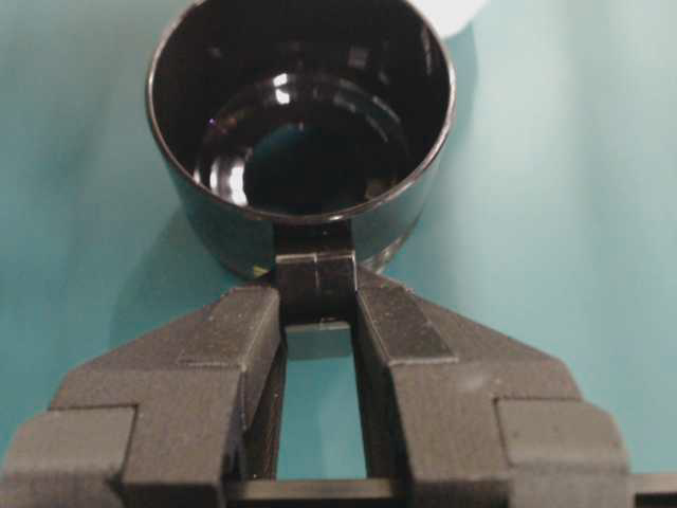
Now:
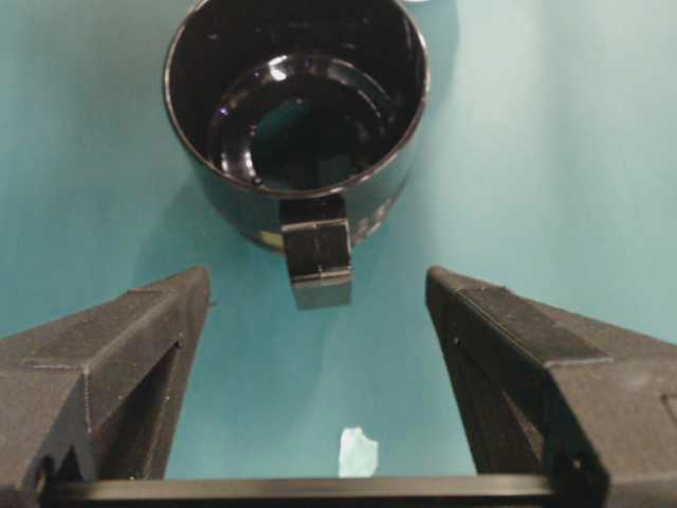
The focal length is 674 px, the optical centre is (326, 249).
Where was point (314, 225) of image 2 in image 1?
[315, 257]
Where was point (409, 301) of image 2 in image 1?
hidden
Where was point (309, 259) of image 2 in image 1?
[310, 294]
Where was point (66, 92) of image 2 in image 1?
[43, 109]
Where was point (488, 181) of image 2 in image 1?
[511, 221]
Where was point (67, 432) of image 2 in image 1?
on the gripper
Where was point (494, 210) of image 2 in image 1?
[519, 253]
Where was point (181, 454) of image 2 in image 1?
out of view
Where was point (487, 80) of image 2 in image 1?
[510, 111]
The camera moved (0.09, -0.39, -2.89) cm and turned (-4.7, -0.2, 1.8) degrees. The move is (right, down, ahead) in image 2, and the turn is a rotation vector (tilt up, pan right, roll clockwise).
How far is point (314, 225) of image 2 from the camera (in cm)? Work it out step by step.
In image 1: (315, 257)
Lens distortion: small
Without the rotation = (315, 257) rotated by (4.7, 0.2, -1.8) degrees = (317, 202)
Disparity in y = 202 - 225 = -23 px
Pixels from centre = 202 - 249 = -47 px
Depth = (focal length · move down - pixels from centre · move ahead) / disparity = (674 · (-0.39) - (-47) · (-2.89)) / (-23) = (-262.86 - 135.83) / (-23) = -398.69 / (-23) = 17.3 cm
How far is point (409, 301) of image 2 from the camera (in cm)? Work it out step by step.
In image 1: hidden, so can't triangulate
Estimated depth ≈ 22.6 cm
